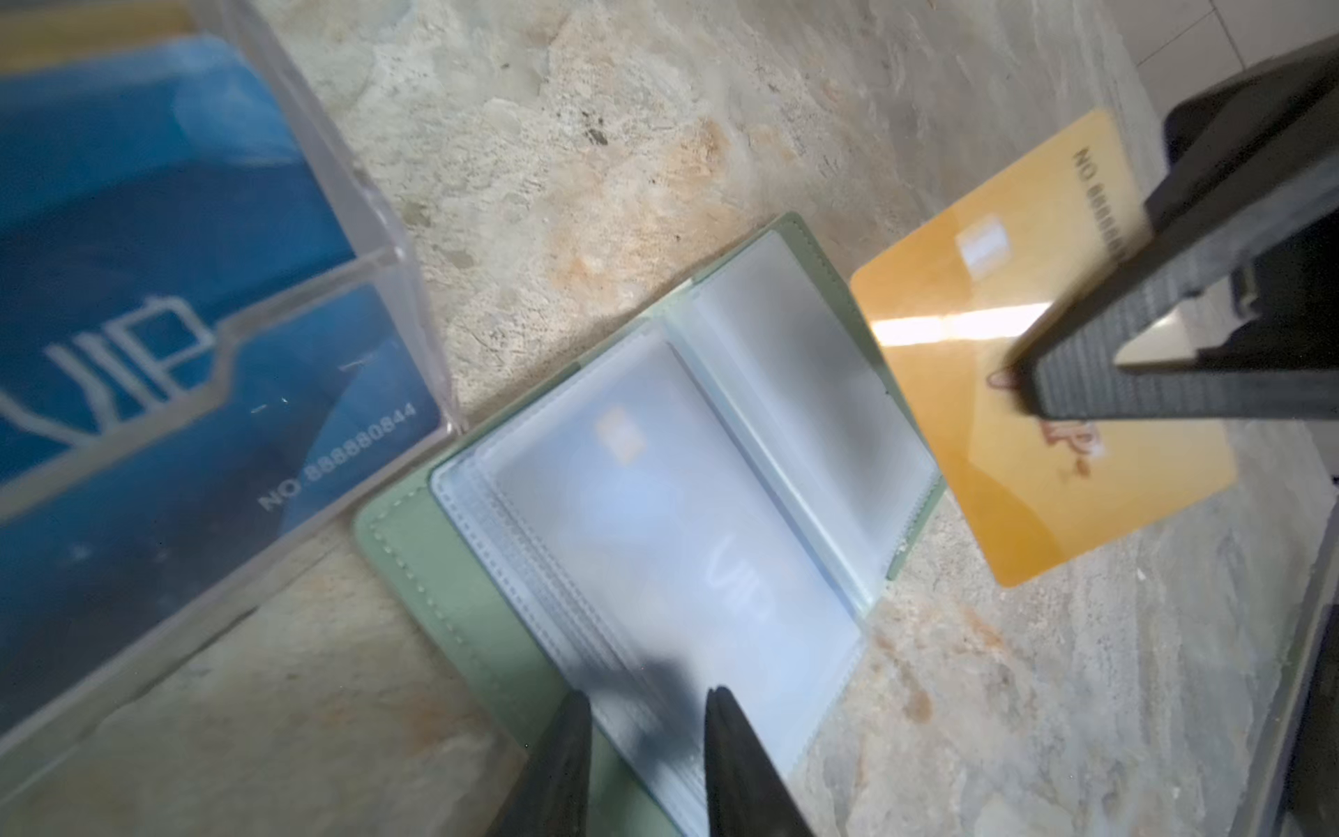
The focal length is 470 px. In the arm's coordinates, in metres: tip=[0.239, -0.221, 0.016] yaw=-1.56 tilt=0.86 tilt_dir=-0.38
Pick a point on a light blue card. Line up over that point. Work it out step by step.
Light blue card: pixel (653, 521)
Spot straight below the gripper: (637, 714)
Offset right in the image ≈ 0.002 m
Offset up in the image ≈ 0.036 m
Image right, in the arm's axes = (cos(yaw), sin(yaw)) = (cos(-1.56), sin(-1.56)) = (0.011, -1.000)
Image up, in the arm's axes = (-sin(yaw), cos(yaw)) = (1.000, 0.011)
Move = offset right * image right + offset up * image up = 0.002 * (0.011, -1.000) + 0.036 * (1.000, 0.011) = (0.036, -0.002) m
Target = tip + move = (0.239, -0.221) + (0.036, -0.002) = (0.275, -0.223) m
Distance to move = sqrt(0.036^2 + (-0.002)^2) = 0.036 m
Lined up already (within 0.02 m)? 0.036 >= 0.02, so no
